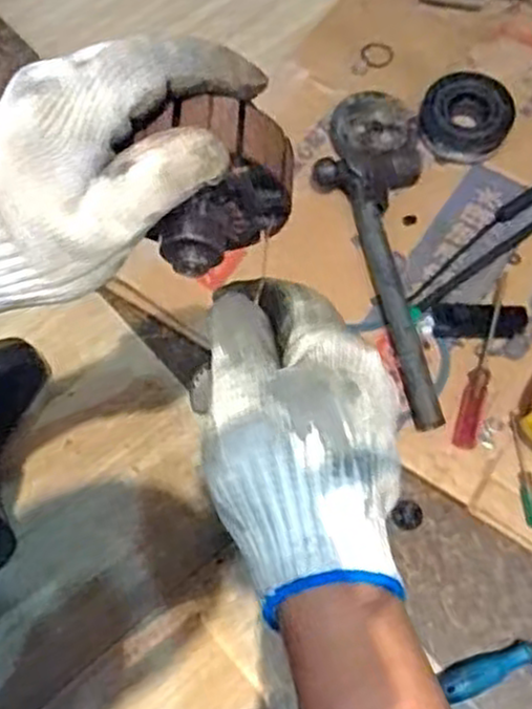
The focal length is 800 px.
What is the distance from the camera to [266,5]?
110.7cm

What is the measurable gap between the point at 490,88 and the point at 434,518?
20.37 inches

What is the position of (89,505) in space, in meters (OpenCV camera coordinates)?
(-0.179, 0.155, 0.803)

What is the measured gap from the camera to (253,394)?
0.297m

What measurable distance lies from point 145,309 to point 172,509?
0.741ft

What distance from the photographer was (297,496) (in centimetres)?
27.8

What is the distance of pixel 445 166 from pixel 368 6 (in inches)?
10.62

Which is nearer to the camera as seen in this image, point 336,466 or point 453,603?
point 336,466

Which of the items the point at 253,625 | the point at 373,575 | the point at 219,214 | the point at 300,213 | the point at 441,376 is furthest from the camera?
the point at 300,213

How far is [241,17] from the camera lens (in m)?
1.092

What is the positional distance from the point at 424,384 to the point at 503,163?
0.316m

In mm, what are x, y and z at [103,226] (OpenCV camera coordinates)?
(-60, -47, 298)

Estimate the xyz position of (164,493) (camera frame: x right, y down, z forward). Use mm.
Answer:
(-104, 144, 807)

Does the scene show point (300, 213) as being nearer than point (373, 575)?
No

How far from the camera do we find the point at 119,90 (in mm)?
288

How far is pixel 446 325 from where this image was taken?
0.864 metres

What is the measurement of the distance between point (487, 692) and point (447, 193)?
54.8 cm

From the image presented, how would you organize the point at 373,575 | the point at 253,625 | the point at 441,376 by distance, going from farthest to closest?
the point at 441,376
the point at 253,625
the point at 373,575

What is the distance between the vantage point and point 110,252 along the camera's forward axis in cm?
30.8

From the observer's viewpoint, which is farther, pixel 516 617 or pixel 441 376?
pixel 441 376

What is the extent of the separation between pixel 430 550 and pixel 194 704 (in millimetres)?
270

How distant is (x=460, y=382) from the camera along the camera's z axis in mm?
836

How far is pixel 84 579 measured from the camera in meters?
0.773
